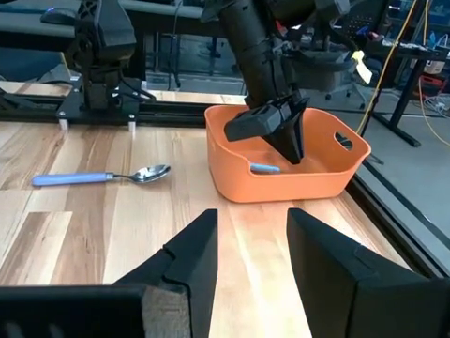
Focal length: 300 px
Q1. Mirror this picture across its vertical midline: is the orange bin near (317, 178) now left or right of centre? Format: JSON
A1. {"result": "left"}

Q2. To move the light-blue handle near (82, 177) to the centre of the picture, should it be slid right or left? Format: JSON
A2. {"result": "right"}

